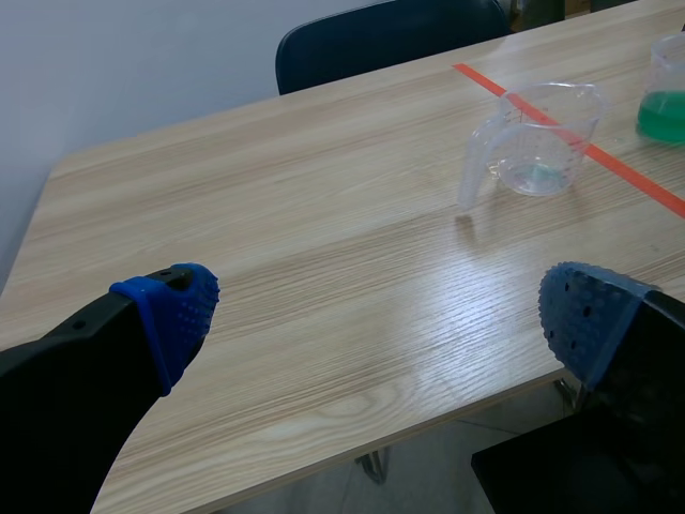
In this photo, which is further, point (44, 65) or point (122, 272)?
point (44, 65)

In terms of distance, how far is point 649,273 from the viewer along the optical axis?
34.4cm

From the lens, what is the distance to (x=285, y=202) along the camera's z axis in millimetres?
480

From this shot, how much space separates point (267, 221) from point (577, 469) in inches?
17.15

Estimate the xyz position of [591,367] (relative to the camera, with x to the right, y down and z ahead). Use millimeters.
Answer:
(54, 22, 91)

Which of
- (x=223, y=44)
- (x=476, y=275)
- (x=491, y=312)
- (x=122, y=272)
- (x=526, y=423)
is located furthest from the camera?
(x=526, y=423)

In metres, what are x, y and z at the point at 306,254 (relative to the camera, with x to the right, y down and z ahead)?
(-0.038, -0.011, 0.415)

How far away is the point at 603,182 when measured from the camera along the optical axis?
430mm

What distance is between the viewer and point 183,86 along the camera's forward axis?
2.633 feet

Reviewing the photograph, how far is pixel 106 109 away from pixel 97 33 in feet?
0.370

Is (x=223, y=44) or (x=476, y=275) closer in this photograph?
(x=476, y=275)

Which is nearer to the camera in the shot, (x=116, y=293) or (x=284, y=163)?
(x=116, y=293)

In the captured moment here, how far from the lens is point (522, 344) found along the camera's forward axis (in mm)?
314

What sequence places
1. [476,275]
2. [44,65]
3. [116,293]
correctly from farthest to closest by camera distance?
[44,65]
[476,275]
[116,293]

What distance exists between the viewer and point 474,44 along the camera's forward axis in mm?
733

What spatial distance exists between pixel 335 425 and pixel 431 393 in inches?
2.80

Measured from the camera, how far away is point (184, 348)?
0.332ft

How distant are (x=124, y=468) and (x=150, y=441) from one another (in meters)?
0.022

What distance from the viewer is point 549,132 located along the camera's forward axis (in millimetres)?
366

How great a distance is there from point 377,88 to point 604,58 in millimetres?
346

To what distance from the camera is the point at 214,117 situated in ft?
2.197

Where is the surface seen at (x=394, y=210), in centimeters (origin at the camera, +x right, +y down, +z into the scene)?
(5.1, -5.8, 44.5)

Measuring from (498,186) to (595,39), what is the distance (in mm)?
452
